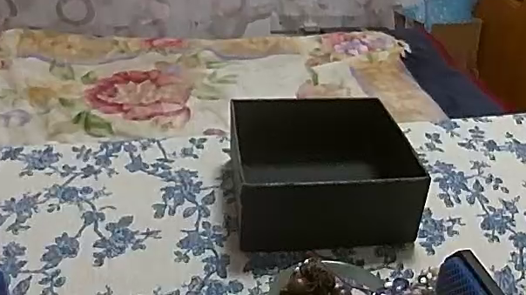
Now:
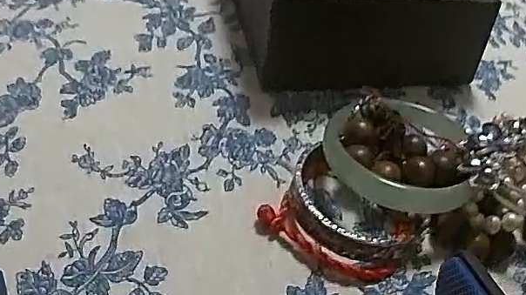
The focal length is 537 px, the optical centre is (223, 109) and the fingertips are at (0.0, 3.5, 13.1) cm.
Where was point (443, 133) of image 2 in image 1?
[366, 285]
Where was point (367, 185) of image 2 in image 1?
out of view
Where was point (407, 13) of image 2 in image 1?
[351, 194]
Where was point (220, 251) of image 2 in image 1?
out of view
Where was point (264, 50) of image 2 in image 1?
[240, 224]
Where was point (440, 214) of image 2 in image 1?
out of view
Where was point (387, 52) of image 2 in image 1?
[338, 222]
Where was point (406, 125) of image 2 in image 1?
[335, 280]
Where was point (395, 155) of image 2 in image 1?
out of view
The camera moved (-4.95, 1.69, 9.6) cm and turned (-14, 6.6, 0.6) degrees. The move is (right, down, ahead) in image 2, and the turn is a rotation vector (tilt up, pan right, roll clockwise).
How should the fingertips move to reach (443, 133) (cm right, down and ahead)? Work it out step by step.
Match in image 1: (366, 285)
Lens distortion: large, but it has little effect on this depth
Without the rotation = (366, 285) rotated by (14, -6.6, -0.6) degrees = (297, 144)
Shift in x = 297 - 443 = -146 px
Pixels from centre = 297 - 223 = 74 px
Depth = (focal length · move right - pixels from centre · move ahead) / shift = (537 · (-4.95) - 74 · 9.6) / (-146) = (-2658.15 - 710.4) / (-146) = -3368.55 / (-146) = 23.1 cm
Right of the camera ≈ 10.1 cm
Down from the camera ≈ 1.1 cm
From the fingertips = (right, down, depth) - fingertips = (10.1, 1.1, 23.1) - (0.0, 3.5, 13.1) = (10.1, -2.4, 10.0) cm
Would closing now pinch that exact spot? no
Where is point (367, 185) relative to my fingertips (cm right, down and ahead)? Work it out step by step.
Match in image 1: out of view, so can't triangulate
Depth by eye ≈ 19.3 cm
Right of the camera ≈ 5.4 cm
Down from the camera ≈ 2.8 cm
From the fingertips = (right, down, depth) - fingertips = (5.4, 2.8, 19.3) - (0.0, 3.5, 13.1) = (5.4, -0.7, 6.2) cm
Would closing now pinch that exact spot? no
